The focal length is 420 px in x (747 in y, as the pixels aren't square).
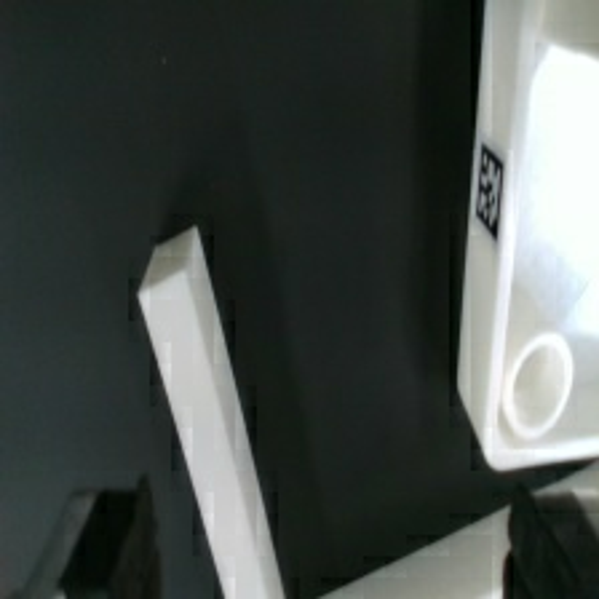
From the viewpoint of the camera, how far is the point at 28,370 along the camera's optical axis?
21.0 centimetres

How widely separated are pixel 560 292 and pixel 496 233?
0.07m

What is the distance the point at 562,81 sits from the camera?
0.20 metres

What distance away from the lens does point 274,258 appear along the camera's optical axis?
206 mm

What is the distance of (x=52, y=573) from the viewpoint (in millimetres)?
67

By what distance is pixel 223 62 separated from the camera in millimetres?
183

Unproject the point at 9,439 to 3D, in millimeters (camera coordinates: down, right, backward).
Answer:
(42, -153, -219)

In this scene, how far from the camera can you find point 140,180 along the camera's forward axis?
192 millimetres

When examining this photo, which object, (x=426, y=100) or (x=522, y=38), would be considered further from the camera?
(x=426, y=100)

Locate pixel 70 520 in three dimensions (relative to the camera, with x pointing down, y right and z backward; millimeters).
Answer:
(22, -41, -74)

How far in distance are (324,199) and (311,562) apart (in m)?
0.13

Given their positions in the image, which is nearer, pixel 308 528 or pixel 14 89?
pixel 14 89

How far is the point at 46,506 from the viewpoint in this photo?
0.757 feet

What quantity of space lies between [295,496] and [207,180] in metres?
0.11

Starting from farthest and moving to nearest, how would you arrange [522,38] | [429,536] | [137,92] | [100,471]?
[429,536] → [100,471] → [137,92] → [522,38]

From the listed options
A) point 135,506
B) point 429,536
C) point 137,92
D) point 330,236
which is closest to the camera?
point 135,506

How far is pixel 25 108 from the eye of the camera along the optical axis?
0.594 feet

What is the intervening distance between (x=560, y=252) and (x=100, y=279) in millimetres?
228

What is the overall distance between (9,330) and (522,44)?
23.9 centimetres

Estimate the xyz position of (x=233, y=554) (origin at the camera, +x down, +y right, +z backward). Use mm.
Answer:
(72, -34, -209)

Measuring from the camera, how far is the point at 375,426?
0.23 m

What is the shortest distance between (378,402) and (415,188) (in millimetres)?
69

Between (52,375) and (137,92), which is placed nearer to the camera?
(137,92)
